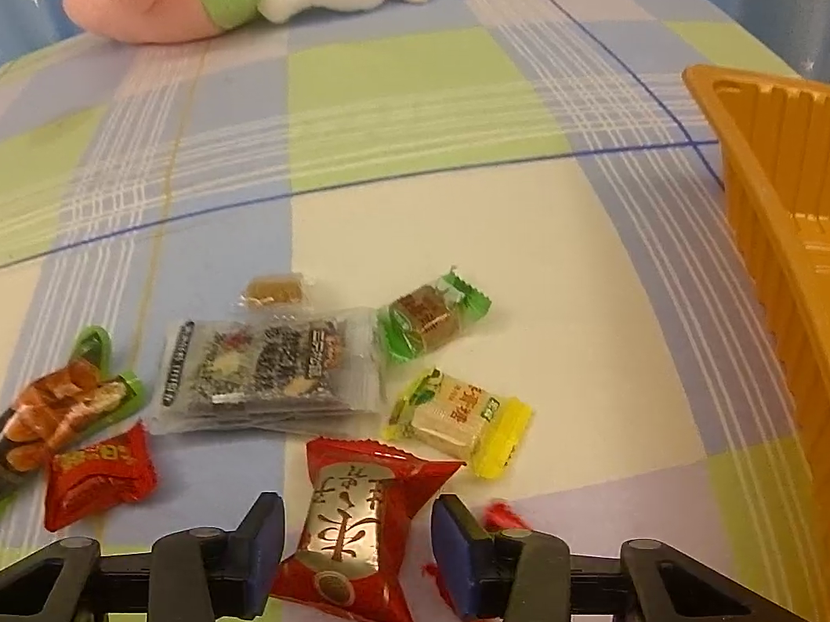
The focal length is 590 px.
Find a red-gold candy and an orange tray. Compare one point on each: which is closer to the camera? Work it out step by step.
Red-gold candy: at (358, 531), depth ≈ 15.2 cm
Orange tray: at (828, 312), depth ≈ 12.4 cm
Comparison: 12.4 < 15.2
Closer: orange tray
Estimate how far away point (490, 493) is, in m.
0.18
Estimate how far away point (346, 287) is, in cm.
24.6
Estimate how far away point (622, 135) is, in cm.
27.8
